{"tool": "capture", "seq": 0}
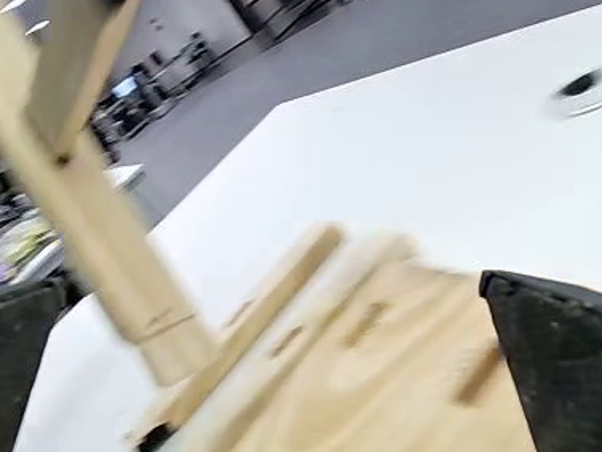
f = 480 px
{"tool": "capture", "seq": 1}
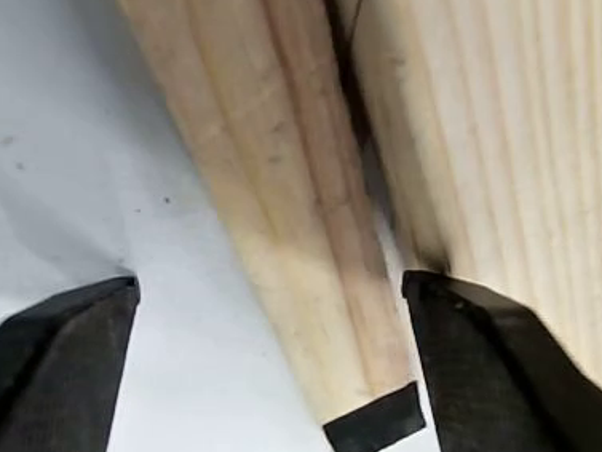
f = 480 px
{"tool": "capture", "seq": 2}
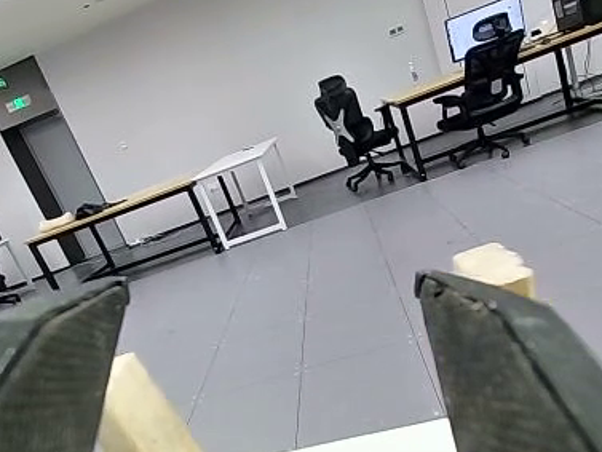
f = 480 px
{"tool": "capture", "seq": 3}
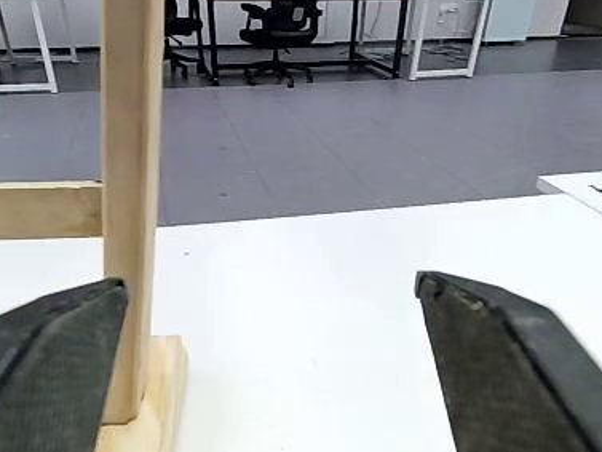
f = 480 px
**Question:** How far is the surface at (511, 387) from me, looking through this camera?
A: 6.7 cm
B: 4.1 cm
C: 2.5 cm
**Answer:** A

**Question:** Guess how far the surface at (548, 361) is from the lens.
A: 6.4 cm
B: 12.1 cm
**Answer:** A

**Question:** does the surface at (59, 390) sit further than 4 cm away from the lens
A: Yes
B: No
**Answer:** A

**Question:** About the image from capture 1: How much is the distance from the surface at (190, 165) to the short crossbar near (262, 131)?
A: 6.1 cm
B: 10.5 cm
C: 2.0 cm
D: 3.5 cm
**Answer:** C

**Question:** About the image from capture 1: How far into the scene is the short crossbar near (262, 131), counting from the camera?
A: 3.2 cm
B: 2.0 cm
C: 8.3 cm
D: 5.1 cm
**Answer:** C

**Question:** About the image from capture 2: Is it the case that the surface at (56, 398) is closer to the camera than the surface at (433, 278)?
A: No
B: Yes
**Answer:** B

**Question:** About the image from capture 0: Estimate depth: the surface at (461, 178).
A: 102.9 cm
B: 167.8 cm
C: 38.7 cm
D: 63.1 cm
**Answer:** C

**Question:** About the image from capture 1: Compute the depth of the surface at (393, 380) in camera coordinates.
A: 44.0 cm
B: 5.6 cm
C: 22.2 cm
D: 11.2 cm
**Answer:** D

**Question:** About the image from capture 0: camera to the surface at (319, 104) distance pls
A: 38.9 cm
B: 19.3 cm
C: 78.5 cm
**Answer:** C

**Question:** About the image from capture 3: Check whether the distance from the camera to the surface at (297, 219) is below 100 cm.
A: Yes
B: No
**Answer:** A

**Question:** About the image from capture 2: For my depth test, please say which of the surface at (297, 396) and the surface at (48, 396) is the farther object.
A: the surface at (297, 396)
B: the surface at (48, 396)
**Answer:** A

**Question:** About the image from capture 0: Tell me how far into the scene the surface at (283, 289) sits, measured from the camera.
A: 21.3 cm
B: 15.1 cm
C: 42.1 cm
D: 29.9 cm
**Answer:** C

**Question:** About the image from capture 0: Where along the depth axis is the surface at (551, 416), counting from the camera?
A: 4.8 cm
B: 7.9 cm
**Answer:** B

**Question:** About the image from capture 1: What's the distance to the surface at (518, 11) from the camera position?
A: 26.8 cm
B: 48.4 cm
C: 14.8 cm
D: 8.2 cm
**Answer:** D

